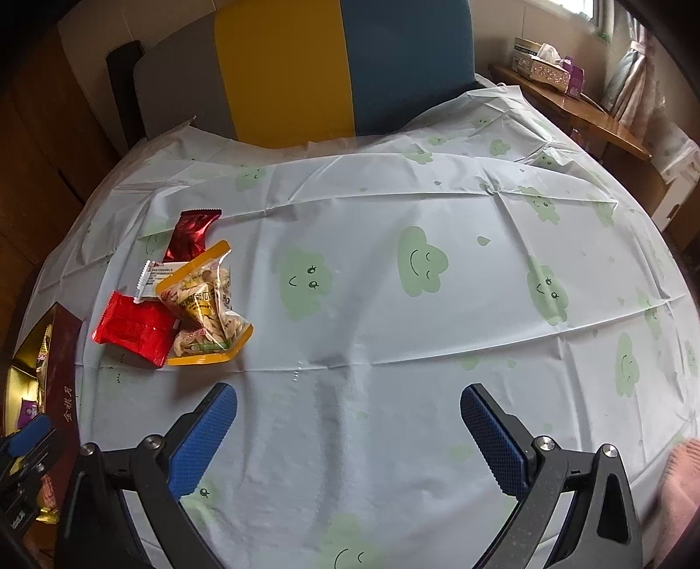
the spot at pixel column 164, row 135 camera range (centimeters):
56.3
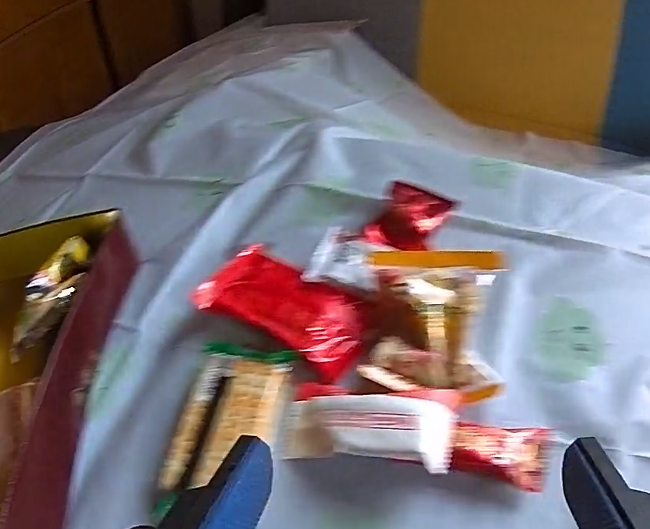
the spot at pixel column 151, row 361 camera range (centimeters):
31.0
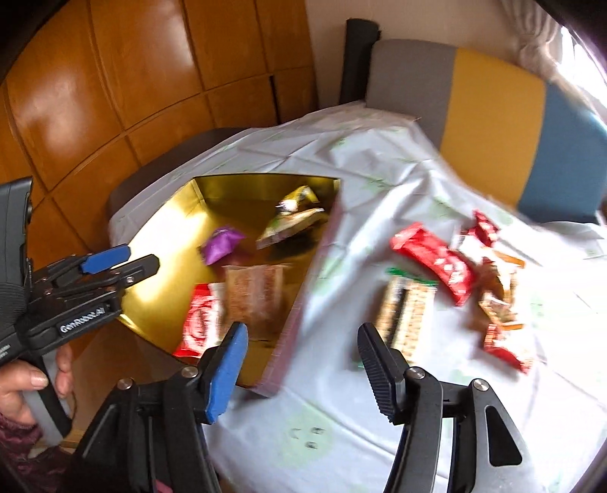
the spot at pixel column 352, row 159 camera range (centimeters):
43.5
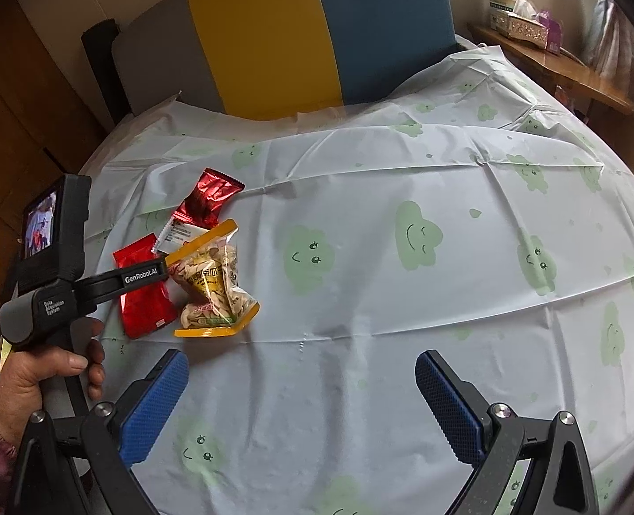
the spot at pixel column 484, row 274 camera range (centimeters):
19.8
